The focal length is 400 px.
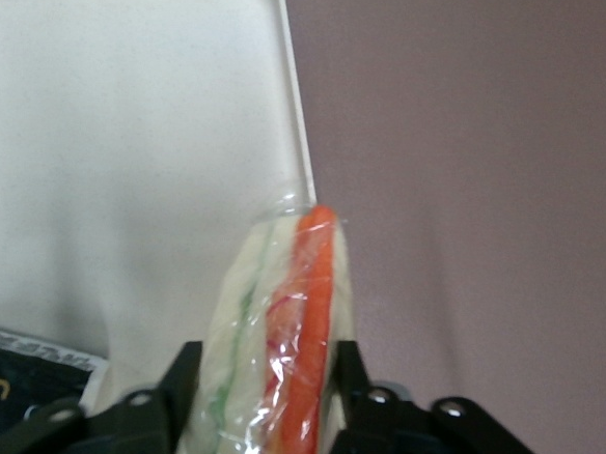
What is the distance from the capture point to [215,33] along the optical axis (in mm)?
208

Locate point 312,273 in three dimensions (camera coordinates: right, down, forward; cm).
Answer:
(0.3, 1.6, 14.3)

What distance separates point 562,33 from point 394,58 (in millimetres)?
108

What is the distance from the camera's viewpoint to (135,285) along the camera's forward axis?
19.2 centimetres

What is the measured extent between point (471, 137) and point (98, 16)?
0.210 m

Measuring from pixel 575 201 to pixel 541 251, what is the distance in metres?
0.037

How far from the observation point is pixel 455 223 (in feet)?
0.718

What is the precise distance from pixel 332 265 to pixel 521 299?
135mm

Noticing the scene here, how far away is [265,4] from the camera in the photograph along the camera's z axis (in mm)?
213

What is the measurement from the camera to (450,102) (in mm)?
224

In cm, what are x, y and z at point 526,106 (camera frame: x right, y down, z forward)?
(13.0, -7.0, 23.0)

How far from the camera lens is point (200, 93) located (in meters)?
0.204

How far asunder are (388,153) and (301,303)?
0.113 metres

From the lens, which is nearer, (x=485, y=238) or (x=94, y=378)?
(x=94, y=378)

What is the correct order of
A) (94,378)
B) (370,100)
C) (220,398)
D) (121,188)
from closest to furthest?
(220,398) < (94,378) < (121,188) < (370,100)

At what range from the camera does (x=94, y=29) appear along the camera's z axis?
0.654ft

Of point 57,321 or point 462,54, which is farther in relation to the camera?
point 462,54

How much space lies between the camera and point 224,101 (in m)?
0.206

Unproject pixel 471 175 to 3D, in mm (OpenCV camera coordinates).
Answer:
(94, -29, 222)

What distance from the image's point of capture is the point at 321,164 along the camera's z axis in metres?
0.211

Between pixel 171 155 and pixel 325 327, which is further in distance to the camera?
pixel 171 155

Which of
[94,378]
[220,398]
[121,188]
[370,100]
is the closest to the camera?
[220,398]

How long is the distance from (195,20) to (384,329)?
0.190 meters
